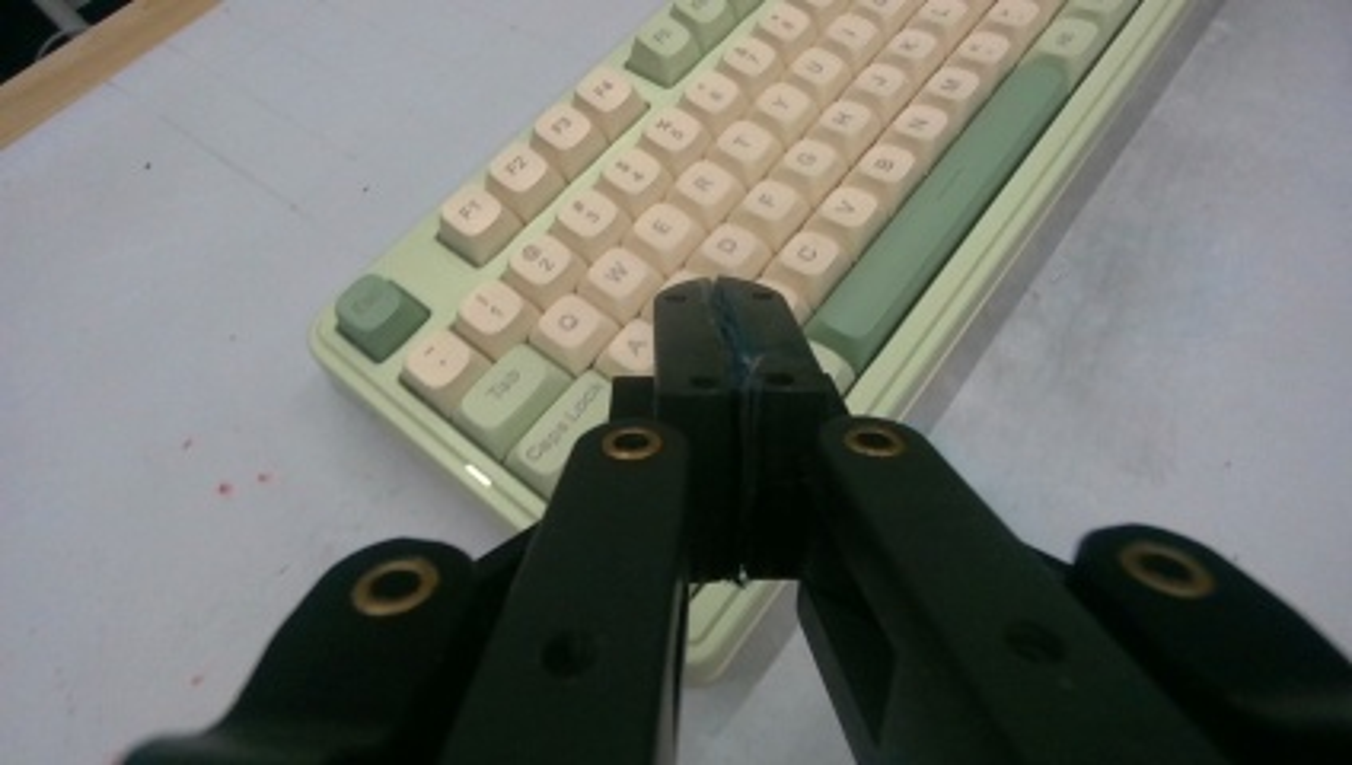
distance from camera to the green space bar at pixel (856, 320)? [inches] around 6.7 in
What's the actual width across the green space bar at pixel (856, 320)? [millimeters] around 16 mm
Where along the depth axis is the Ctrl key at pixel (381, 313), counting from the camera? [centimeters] around 18.0 cm
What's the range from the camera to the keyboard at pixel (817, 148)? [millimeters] around 197 mm
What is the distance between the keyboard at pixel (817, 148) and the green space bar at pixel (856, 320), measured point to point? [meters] around 0.058 m
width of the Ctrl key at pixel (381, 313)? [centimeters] around 2.0 cm
